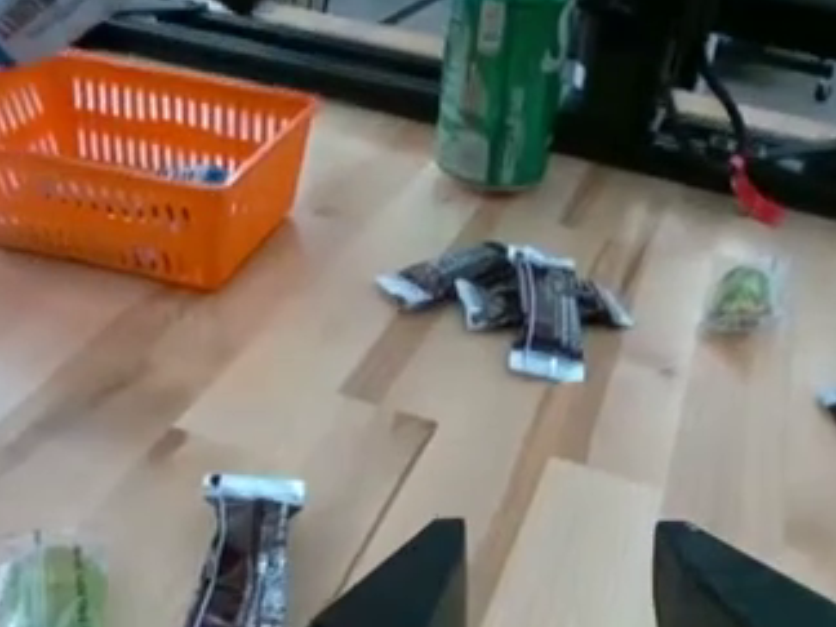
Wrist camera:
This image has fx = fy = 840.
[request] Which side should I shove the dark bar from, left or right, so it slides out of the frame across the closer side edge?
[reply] right
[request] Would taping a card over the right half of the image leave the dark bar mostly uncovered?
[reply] yes
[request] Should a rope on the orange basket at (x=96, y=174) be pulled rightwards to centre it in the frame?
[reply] yes
